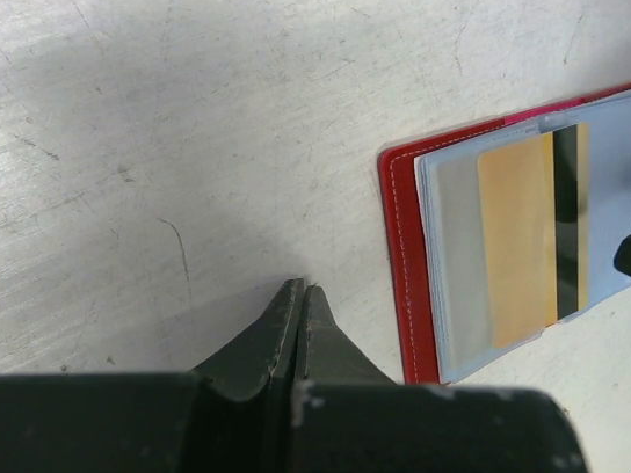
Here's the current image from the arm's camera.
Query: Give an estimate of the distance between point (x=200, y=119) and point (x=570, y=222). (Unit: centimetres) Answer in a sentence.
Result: My estimate is 16.4 cm.
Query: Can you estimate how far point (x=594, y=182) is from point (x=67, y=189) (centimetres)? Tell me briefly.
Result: Just about 20.8 cm.
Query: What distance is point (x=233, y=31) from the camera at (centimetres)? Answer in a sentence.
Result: Point (x=233, y=31) sits about 12.5 cm away.
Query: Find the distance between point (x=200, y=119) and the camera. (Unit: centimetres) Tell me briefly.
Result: 12.6 cm.
